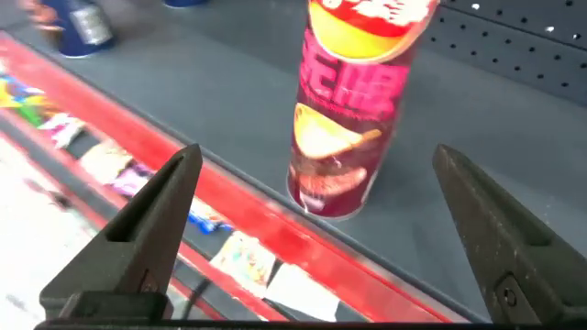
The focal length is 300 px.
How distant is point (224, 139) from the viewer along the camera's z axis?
0.265m

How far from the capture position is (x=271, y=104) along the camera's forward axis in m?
0.301

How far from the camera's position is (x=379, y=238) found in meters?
0.218

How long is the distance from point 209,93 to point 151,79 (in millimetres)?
64

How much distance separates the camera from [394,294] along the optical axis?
0.197m

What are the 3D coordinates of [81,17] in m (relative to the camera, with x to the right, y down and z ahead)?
(-0.212, -0.148, 0.297)

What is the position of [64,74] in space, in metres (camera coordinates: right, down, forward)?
(-0.233, -0.094, 0.304)

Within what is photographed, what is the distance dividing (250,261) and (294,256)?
0.404 meters

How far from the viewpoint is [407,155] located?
0.272 m

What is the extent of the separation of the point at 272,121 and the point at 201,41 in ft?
0.528

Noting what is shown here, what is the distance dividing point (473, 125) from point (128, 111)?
0.337 meters

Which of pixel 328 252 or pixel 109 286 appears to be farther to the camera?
pixel 328 252

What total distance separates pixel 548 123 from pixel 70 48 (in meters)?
0.503

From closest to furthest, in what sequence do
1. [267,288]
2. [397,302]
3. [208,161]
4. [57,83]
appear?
1. [397,302]
2. [208,161]
3. [57,83]
4. [267,288]

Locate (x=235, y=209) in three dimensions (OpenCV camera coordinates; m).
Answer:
(-0.047, 0.034, 0.239)

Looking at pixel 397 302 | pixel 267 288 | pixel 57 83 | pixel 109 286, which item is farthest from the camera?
pixel 267 288

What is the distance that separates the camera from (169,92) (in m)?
0.300

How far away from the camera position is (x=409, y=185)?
25.2cm

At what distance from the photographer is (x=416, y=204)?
24.0 centimetres

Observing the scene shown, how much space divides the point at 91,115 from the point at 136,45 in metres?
0.105

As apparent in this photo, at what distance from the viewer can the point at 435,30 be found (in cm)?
36.8

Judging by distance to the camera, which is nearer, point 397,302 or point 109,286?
point 109,286
